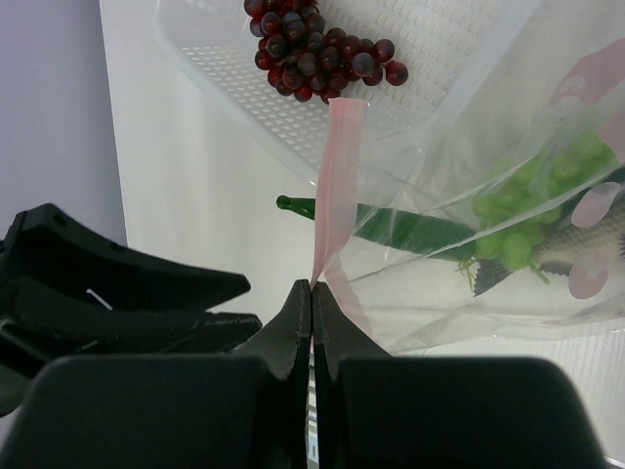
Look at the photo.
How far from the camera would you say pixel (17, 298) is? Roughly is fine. 6 inches
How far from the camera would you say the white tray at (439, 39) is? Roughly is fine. 13 inches
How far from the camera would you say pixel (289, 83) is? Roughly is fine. 14 inches
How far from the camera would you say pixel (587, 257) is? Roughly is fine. 12 inches
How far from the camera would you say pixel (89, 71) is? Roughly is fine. 27 inches
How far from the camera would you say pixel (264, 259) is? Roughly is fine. 21 inches
